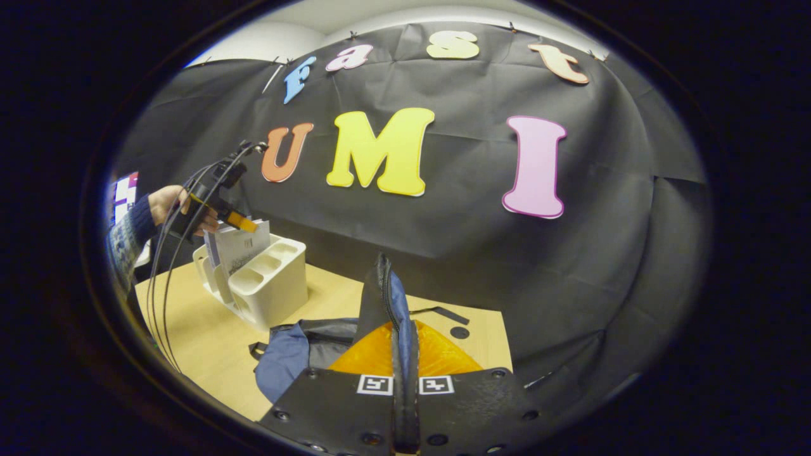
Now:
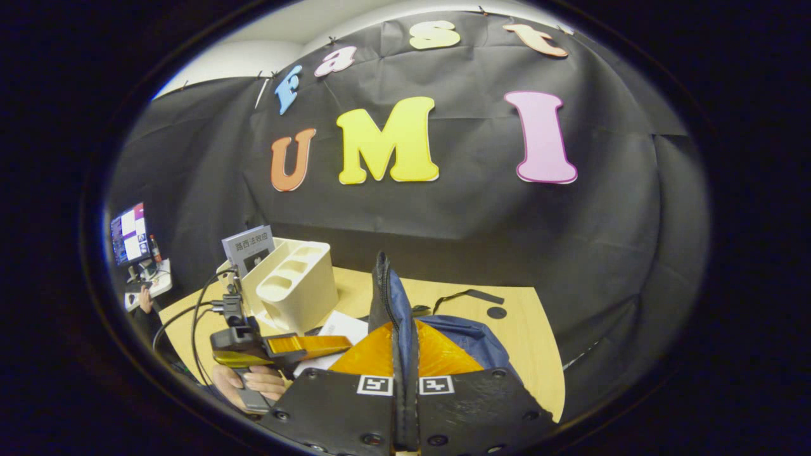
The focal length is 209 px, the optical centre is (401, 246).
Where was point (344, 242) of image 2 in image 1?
[322, 244]
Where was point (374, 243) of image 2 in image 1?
[351, 249]
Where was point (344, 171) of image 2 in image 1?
[333, 172]
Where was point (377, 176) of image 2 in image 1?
[364, 182]
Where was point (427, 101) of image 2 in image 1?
[427, 114]
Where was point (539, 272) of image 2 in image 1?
[508, 299]
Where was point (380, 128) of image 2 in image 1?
[376, 134]
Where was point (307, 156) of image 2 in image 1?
[300, 151]
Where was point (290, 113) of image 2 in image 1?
[293, 103]
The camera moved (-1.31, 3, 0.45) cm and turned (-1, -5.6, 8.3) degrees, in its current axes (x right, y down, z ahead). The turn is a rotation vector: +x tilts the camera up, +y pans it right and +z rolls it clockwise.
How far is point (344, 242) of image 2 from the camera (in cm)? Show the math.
Match in image 1: (322, 244)
Lens distortion: small
Corrected for the turn = (322, 244) rotated by (1, 5.6, -8.3) degrees = (345, 250)
Shift in y = 250 - 242 = 8 px, too small to triangulate
Depth by eye ~ 75.6 cm
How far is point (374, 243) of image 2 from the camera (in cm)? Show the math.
Match in image 1: (351, 249)
Lens distortion: small
Corrected for the turn = (351, 249) rotated by (1, 5.6, -8.3) degrees = (373, 251)
Shift in y = 251 - 243 = 8 px, too small to triangulate
Depth by eye ~ 70.1 cm
